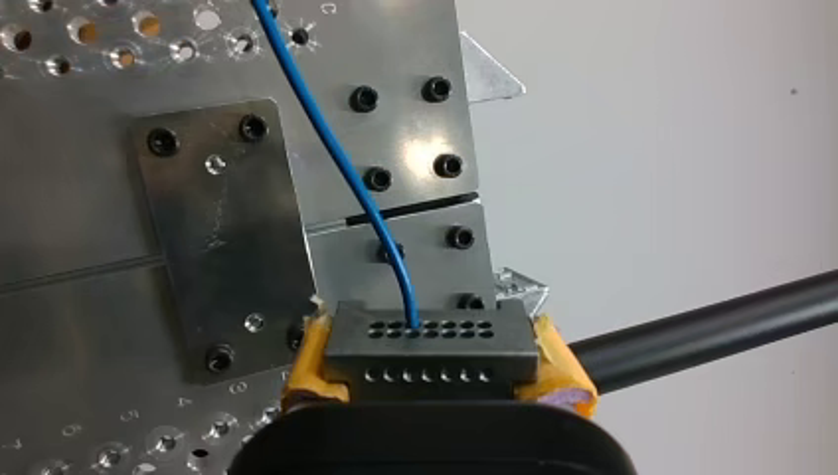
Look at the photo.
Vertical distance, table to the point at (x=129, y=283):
33 millimetres
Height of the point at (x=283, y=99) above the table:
29 millimetres
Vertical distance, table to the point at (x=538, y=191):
0 millimetres
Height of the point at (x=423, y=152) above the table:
30 millimetres
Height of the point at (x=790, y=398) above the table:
15 millimetres
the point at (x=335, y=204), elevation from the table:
32 millimetres
